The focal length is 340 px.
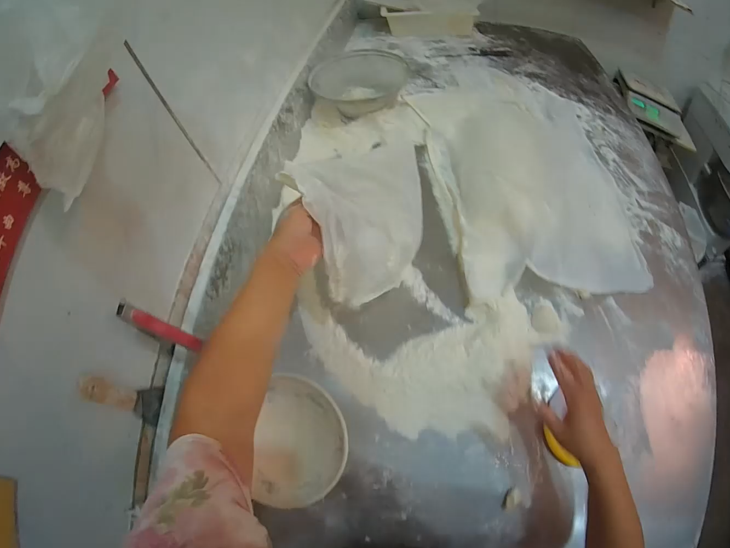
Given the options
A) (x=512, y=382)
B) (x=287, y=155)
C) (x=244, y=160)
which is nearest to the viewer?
(x=512, y=382)

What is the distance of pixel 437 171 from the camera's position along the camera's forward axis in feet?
2.211

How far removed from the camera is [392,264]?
0.493 metres

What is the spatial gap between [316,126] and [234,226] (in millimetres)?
384

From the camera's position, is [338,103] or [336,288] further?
[338,103]

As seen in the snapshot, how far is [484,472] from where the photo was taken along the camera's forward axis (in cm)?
41.2

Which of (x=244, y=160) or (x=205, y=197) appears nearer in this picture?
(x=205, y=197)

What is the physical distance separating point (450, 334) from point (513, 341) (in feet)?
0.342

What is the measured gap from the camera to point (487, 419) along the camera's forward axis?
44.6 cm

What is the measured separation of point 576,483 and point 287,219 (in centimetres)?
57.8

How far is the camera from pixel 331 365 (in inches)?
21.16

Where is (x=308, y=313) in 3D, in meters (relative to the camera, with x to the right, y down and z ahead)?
(-0.100, 0.068, 0.584)

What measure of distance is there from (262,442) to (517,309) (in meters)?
0.459

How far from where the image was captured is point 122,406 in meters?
0.321

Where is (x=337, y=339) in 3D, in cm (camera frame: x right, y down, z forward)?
(-4.5, 10.9, 55.3)

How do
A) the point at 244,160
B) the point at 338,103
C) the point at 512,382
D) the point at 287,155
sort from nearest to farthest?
1. the point at 512,382
2. the point at 244,160
3. the point at 287,155
4. the point at 338,103

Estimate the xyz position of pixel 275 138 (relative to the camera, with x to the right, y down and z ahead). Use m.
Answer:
(-0.182, -0.281, 0.642)

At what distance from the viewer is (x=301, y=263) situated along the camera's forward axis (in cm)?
40.5

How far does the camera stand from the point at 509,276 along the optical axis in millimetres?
535

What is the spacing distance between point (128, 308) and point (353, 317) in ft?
1.179

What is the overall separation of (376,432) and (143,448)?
348mm

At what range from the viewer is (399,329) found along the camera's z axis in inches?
21.21
